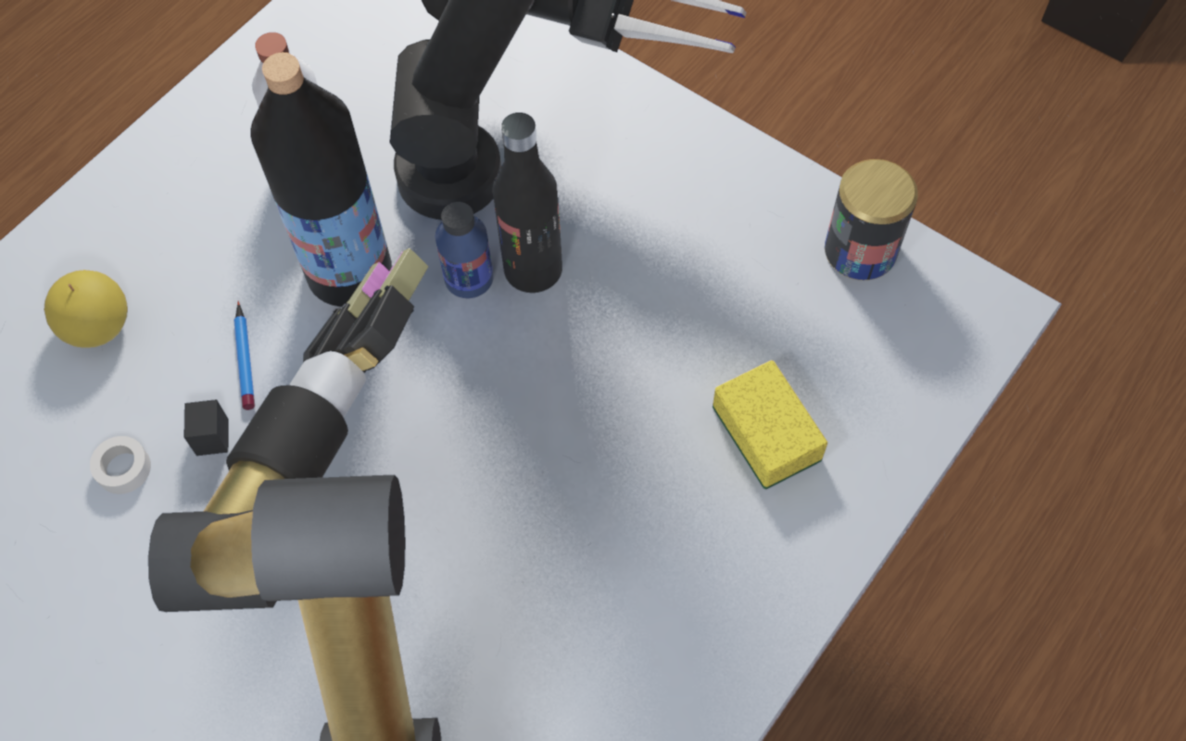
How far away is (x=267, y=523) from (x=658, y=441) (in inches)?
22.09

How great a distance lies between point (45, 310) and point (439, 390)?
15.07 inches

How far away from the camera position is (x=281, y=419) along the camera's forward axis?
3.255 feet

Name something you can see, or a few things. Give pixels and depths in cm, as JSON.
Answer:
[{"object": "sponge", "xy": [769, 424], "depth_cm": 121.9}]

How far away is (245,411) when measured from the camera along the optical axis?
1.28 metres

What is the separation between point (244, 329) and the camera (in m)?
1.31

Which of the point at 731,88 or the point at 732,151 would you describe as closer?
the point at 732,151

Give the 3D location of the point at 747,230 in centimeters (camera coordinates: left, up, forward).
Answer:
(-15.9, 14.4, 136.5)

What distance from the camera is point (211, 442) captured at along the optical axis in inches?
48.62

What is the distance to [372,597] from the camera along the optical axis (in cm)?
79.5

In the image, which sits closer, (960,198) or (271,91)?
(271,91)

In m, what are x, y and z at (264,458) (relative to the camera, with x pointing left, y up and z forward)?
(0.240, -0.064, 0.972)

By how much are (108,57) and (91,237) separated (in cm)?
108.7

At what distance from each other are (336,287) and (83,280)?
0.781 feet

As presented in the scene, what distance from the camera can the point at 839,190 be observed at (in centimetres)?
125.8

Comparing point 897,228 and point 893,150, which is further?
point 893,150

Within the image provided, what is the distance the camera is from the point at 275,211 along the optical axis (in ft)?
4.54

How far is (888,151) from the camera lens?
2.21 meters
